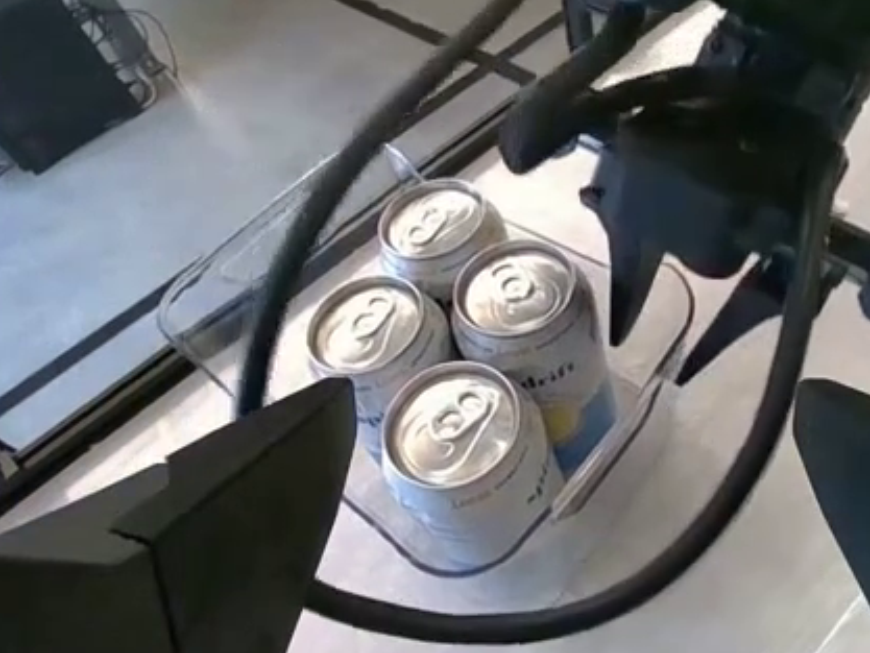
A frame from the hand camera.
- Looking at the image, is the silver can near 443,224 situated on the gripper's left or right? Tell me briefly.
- Left for the silver can near 443,224.
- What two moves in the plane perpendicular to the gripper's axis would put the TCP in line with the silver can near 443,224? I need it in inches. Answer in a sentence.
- Move 2.0 inches to the left and 1.0 inches down.
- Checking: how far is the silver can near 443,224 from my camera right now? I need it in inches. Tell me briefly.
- Estimated at 13.2 inches.
